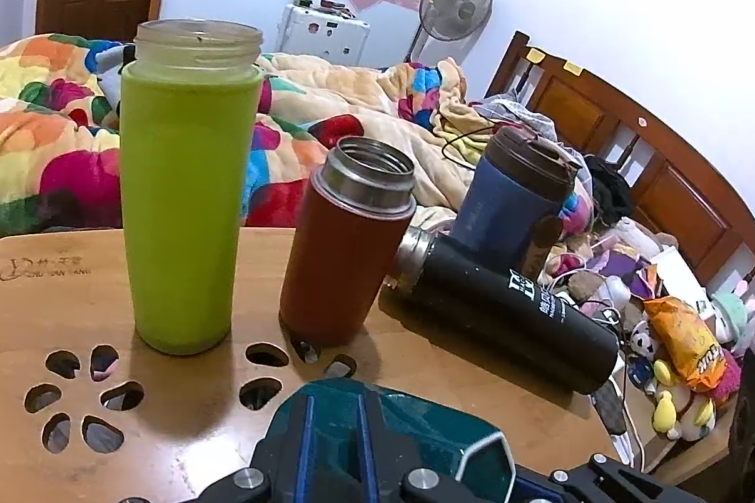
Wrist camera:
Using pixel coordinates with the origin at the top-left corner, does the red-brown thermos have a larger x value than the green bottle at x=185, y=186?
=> Yes.
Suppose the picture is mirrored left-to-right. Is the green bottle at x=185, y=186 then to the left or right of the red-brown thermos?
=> Right.
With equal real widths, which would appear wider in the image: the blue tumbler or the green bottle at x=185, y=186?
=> The green bottle.
